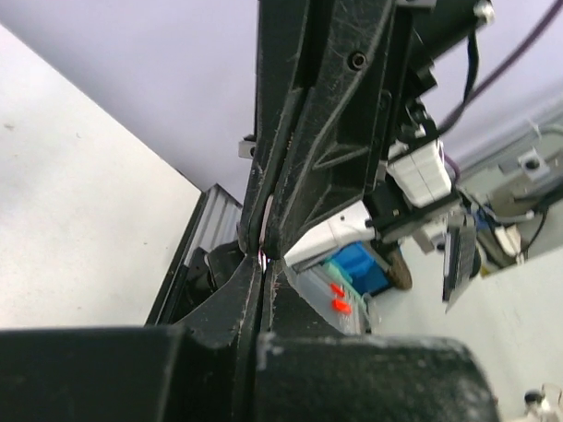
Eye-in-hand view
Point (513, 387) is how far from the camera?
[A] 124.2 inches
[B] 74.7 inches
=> B
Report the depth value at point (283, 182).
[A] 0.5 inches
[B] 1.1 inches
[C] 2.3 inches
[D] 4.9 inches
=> D
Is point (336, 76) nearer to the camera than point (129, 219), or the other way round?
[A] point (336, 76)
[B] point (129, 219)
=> A
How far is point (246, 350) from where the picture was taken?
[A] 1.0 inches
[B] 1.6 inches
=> B
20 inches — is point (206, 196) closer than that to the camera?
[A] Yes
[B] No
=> B
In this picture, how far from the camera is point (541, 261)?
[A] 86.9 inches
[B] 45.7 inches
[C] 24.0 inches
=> A
